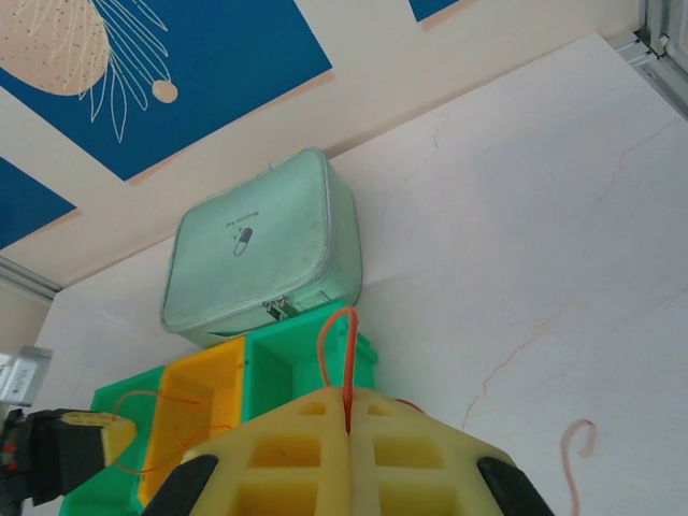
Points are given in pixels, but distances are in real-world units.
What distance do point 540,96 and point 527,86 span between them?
3.1cm

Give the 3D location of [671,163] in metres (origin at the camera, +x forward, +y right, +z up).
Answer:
(0.412, 0.325, 0.093)

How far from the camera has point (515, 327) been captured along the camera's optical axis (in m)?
0.402

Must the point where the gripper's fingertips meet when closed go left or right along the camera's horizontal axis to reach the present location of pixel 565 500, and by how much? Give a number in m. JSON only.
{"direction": "right", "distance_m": 0.167}

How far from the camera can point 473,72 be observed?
0.597 m

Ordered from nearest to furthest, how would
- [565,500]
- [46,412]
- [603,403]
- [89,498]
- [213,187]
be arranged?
[565,500]
[603,403]
[46,412]
[89,498]
[213,187]

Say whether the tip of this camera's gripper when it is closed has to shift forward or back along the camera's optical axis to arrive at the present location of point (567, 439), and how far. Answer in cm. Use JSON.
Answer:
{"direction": "forward", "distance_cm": 24.0}

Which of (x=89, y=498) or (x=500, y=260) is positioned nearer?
(x=500, y=260)

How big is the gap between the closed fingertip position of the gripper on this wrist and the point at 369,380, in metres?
0.349

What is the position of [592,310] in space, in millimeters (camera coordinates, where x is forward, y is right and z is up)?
(376, 225, -47)

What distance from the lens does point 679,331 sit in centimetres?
33.6

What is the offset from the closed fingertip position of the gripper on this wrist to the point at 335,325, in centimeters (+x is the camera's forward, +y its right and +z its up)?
(32.6, -0.7, -3.3)

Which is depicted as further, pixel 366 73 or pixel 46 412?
pixel 366 73

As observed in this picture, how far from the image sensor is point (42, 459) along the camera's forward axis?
337mm

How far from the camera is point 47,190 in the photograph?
0.737 meters

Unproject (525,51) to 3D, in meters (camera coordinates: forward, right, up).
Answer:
(0.575, 0.252, 0.284)

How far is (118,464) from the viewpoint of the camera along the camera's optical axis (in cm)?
51.5

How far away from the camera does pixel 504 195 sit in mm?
488

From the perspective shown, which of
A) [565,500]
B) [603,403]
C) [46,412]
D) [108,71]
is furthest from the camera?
[108,71]

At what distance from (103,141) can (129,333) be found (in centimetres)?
31.5

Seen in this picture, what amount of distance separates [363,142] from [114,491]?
1.925 feet

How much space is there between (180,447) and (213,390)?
83 millimetres

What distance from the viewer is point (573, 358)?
0.363 meters

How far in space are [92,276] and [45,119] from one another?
357 mm

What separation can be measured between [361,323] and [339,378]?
0.233 feet

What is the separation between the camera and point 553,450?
33.5cm

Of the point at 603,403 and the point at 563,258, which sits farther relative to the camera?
the point at 563,258
